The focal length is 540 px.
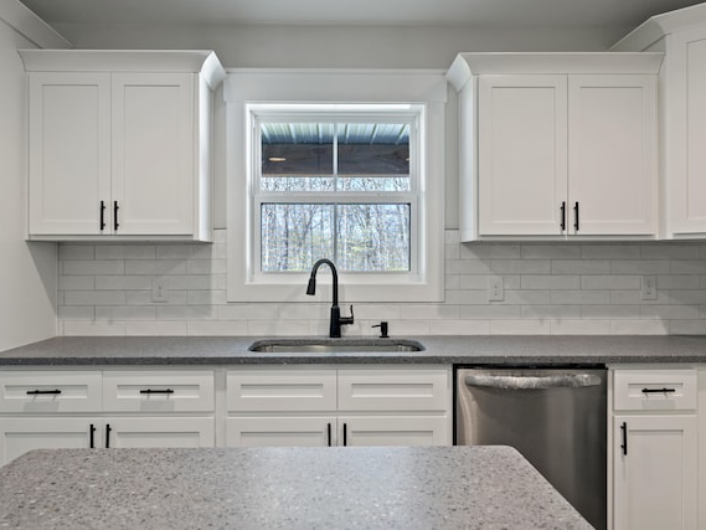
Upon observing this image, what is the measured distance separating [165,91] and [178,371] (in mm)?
1315

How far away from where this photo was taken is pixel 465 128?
280 centimetres

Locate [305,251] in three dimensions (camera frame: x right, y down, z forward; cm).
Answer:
(-27, -8, 306)

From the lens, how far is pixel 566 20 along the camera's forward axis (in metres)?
2.92

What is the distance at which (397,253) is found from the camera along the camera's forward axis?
3.08m

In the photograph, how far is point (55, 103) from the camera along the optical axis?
2.55 metres

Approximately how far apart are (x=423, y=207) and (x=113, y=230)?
1.60 m

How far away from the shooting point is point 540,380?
228 centimetres

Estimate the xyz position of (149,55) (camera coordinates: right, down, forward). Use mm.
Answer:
(-955, -984, 2527)

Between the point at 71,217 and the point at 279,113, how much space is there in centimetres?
121

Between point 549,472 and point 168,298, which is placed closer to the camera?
point 549,472

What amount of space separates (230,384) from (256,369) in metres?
0.13

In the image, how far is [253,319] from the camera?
2.93 m

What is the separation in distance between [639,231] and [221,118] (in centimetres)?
220

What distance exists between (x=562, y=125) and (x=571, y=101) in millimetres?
126

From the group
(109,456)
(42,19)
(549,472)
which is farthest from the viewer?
(42,19)

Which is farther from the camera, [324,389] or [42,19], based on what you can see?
[42,19]

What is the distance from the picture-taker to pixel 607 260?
117 inches

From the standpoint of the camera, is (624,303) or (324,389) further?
(624,303)

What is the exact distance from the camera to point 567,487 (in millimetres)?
2299

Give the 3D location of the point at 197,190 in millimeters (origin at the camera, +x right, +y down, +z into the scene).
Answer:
(-746, -358, 2593)

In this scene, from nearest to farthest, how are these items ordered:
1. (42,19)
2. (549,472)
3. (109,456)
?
(109,456) < (549,472) < (42,19)

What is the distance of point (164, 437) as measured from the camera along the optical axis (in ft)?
7.52
